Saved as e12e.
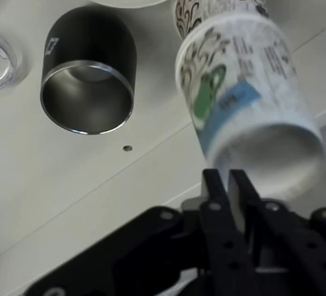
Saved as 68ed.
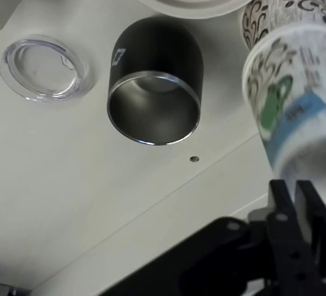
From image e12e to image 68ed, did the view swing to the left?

yes

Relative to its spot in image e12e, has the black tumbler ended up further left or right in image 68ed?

right

